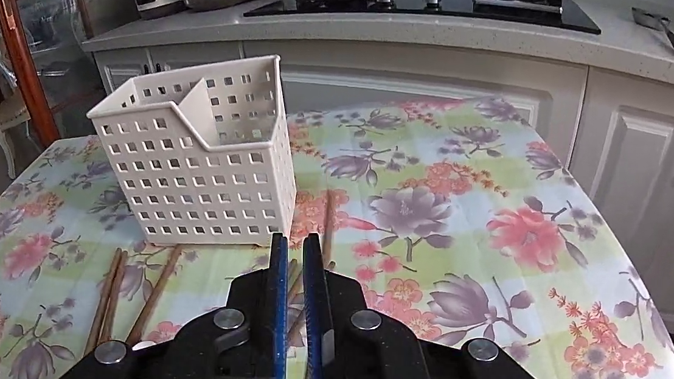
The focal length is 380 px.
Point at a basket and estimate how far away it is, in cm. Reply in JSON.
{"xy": [197, 143], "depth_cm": 27.5}
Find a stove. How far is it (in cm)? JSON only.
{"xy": [525, 0], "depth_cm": 65.1}
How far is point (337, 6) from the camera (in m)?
0.806
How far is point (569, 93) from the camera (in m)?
0.515
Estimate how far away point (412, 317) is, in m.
0.242
